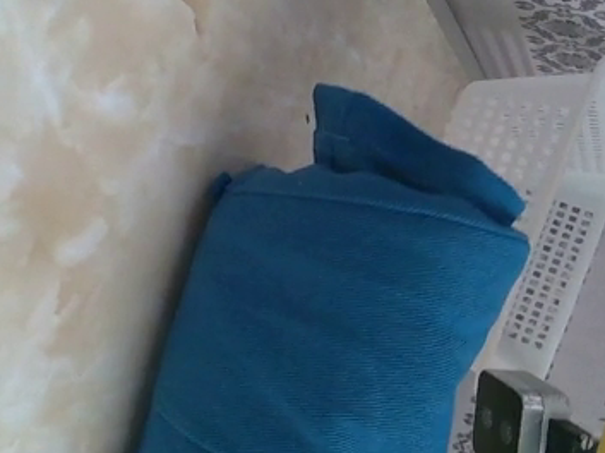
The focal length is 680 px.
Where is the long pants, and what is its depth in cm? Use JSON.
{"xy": [319, 361], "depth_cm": 25.7}
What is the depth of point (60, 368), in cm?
27.8
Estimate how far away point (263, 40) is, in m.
0.321
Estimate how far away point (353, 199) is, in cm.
26.0
